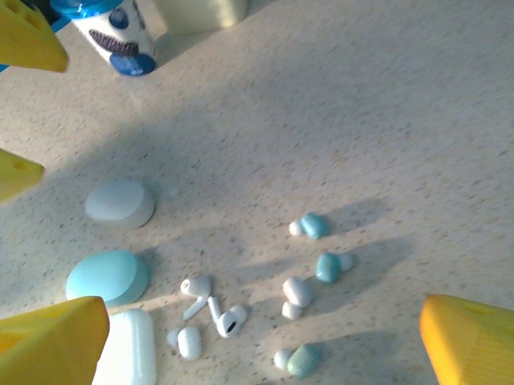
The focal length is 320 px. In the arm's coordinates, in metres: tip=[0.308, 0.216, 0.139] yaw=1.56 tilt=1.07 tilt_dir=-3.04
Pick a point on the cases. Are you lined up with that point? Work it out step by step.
Cases: pixel (107, 277)
Spot straight below the gripper: (302, 360)
Error right in the image ≈ -0.138 m
Error up in the image ≈ 0.057 m
Image right, in the arm's axes = (cos(yaw), sin(yaw)) = (cos(1.56), sin(1.56)) = (0.011, 1.000)
Image up, in the arm's axes = (-sin(yaw), cos(yaw)) = (-1.000, 0.011)
Move = error right × image right + error up × image up = -0.138 × (0.011, 1.000) + 0.057 × (-1.000, 0.011) = (-0.059, -0.137) m
Goal = tip + move = (0.308, 0.216) + (-0.059, -0.137) = (0.249, 0.079) m
Distance to move = √((-0.059)² + (-0.137)²) = 0.149 m
Lined up (within 0.02 m)? 0.149 ≥ 0.02, so no
